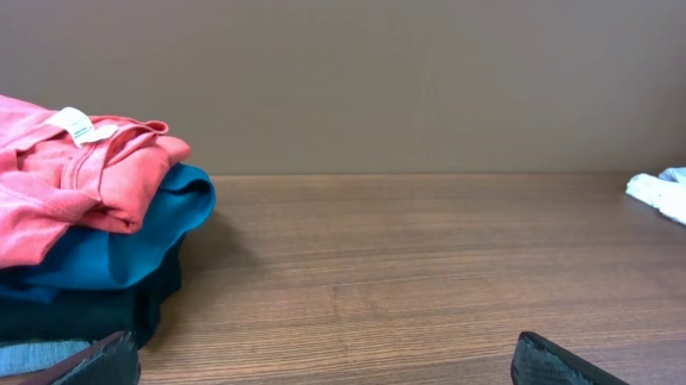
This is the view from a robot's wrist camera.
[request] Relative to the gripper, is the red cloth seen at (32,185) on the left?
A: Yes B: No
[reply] A
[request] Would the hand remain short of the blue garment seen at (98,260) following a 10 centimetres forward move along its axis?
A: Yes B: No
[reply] A
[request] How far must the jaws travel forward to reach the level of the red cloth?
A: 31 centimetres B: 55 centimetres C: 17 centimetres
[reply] C
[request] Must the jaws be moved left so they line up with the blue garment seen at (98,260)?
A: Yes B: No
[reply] A
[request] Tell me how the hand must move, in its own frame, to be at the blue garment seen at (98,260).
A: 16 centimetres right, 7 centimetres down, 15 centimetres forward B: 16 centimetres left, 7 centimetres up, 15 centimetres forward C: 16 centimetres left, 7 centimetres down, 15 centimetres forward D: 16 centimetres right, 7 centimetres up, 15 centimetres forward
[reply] C
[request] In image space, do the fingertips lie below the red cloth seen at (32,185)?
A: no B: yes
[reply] B
